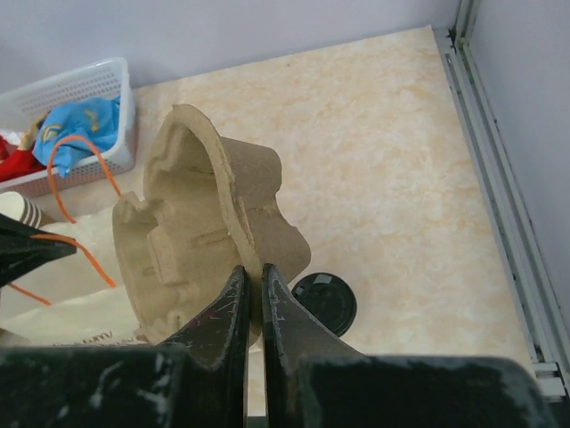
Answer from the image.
Q1. Pixel (61, 45) is how far from the camera (millimetres)?
A1. 798 mm

Q2. farther from camera: pixel (393, 349) or pixel (464, 40)?
A2. Pixel (464, 40)

Q3. For pixel (552, 255) and pixel (275, 249), how much farther from the camera is the first (millimetres)?
A3. 420 mm

Q4. What is the distance between the camera and pixel (384, 33) (millimetres)?
A4. 814 mm

Q5. What's the straight distance from pixel (464, 40) over to pixel (552, 255) (millimetres)?
A5. 464 mm

Q6. Could you estimate how far pixel (8, 151) is from the camera (millimetres)?
A6. 744 mm

